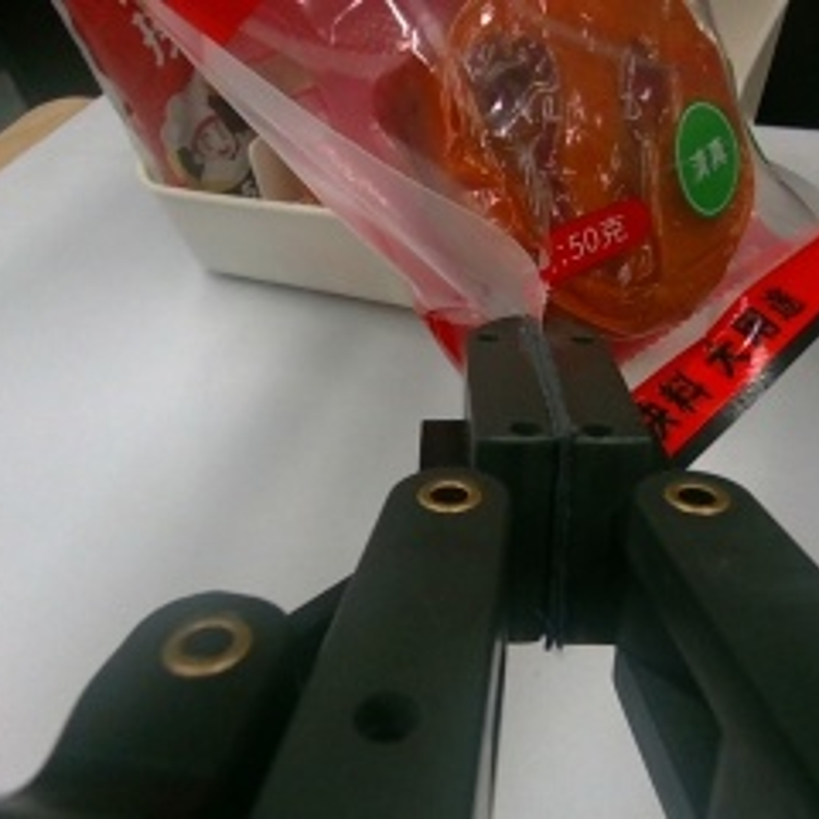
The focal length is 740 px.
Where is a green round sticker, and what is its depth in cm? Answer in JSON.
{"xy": [708, 158], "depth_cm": 13.6}
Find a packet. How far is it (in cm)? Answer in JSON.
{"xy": [513, 131], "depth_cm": 13.1}
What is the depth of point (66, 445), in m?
0.270
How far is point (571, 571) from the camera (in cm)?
8.7
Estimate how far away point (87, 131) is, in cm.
43.2
